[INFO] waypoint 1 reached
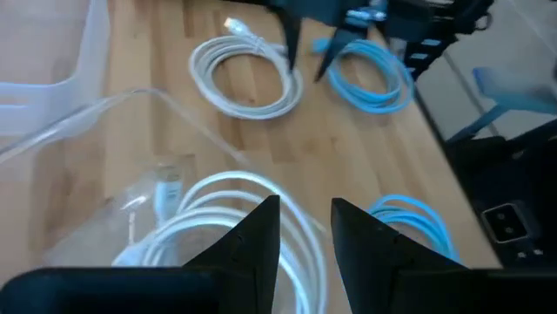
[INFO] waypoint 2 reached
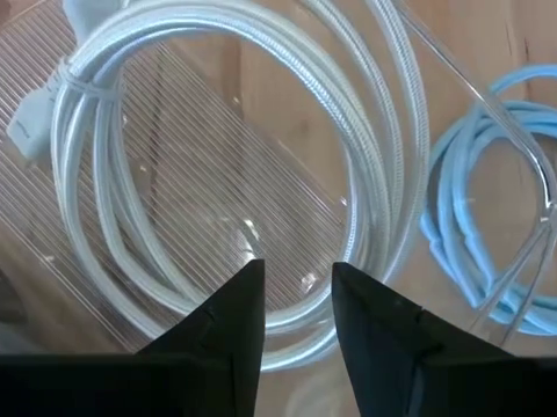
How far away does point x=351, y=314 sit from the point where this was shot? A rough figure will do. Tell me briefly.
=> The camera is separated from point x=351, y=314 by 9 centimeters.
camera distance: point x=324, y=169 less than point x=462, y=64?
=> yep
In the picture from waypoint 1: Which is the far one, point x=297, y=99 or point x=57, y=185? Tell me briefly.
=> Seen from the camera, of point x=297, y=99 and point x=57, y=185 the further one is point x=297, y=99.
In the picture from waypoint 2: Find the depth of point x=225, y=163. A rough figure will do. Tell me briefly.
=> Looking through the camera, point x=225, y=163 is about 19 centimeters away.
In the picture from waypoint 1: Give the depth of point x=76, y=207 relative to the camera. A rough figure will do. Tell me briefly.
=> The distance from the camera to point x=76, y=207 is 25 centimeters.
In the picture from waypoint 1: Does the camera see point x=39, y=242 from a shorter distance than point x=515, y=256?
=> yep
